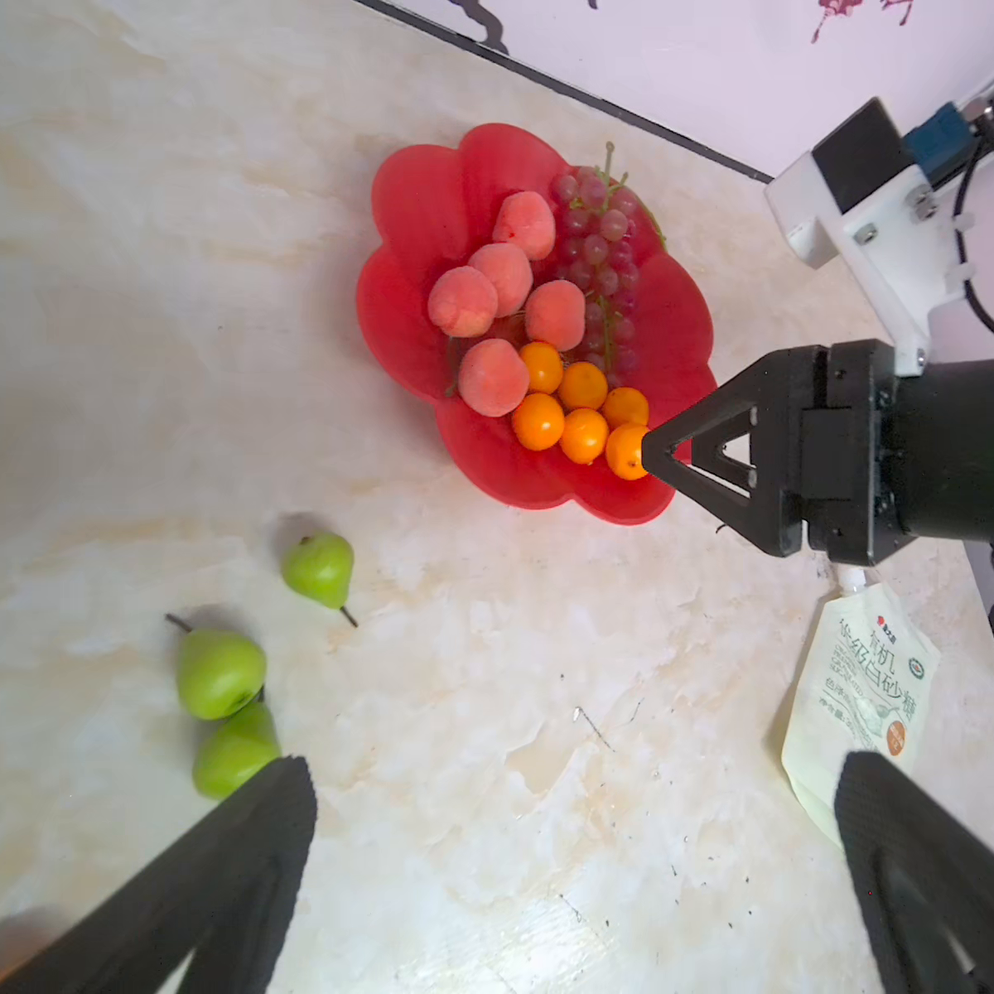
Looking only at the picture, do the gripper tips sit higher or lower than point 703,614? Lower.
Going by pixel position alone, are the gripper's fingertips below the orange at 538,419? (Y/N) Y.
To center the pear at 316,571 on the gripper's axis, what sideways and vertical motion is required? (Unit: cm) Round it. left by 11, then down by 6
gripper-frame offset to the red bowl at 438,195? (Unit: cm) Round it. left by 8, then up by 8, then forward by 31
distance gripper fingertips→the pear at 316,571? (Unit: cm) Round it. 19
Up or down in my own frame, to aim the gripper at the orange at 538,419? down
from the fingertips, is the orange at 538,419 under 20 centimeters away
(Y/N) N.
